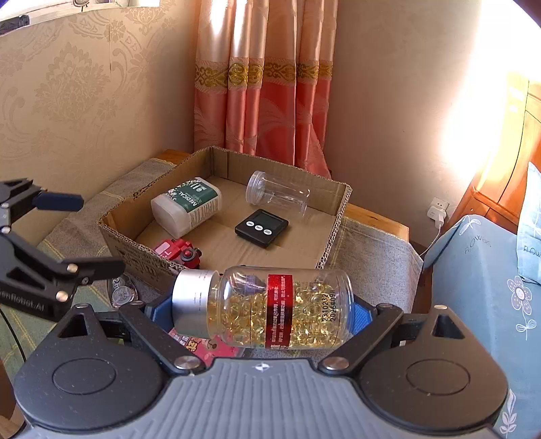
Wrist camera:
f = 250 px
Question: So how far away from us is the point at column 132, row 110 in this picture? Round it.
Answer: Approximately 43 centimetres.

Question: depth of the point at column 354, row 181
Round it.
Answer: Approximately 108 centimetres.

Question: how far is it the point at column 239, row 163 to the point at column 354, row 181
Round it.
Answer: Approximately 81 centimetres.

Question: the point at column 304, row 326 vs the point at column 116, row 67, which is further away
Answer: The point at column 116, row 67.

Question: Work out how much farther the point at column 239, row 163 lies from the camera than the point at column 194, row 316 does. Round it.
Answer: Approximately 32 centimetres.

